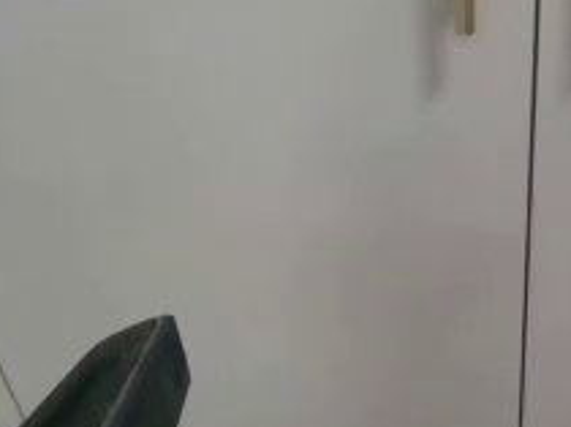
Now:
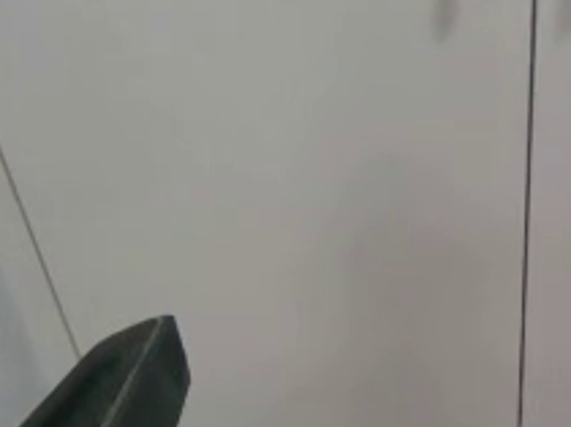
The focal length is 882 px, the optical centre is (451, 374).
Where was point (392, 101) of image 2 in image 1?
[374, 168]
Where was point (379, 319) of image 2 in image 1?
[362, 398]
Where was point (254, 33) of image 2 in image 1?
[214, 94]
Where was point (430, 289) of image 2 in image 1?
[419, 367]
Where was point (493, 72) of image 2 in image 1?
[489, 136]
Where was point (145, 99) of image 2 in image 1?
[93, 165]
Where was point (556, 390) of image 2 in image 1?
out of view
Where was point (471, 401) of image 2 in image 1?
out of view
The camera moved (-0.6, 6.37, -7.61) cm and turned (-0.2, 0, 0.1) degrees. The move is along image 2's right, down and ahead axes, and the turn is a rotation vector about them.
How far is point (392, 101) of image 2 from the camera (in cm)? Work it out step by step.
Same point in image 1: (374, 168)
Lens distortion: small
Corrected for the turn = (374, 168) rotated by (0.2, 0, -0.1) degrees = (374, 165)
Parallax in y = 165 - 101 = 64 px
Pixels from centre = 165 - 374 = -209 px
Depth = (focal length * move down - pixels from centre * move ahead) / parallax = (882 * 6.37 - (-209) * (-7.61)) / 64 = (5618.34 - 1590.49) / 64 = 4027.85 / 64 = 62.9 cm
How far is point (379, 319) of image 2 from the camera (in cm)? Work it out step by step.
Same point in image 1: (362, 398)
Lens distortion: small
Corrected for the turn = (362, 398) rotated by (0.2, 0, -0.1) degrees = (362, 395)
Parallax in y = 395 - 319 = 76 px
Pixels from centre = 395 - 374 = 21 px
Depth = (focal length * move down - pixels from centre * move ahead) / parallax = (882 * 6.37 - 21 * (-7.61)) / 76 = (5618.34 - (-159.81)) / 76 = 5778.15 / 76 = 76.0 cm
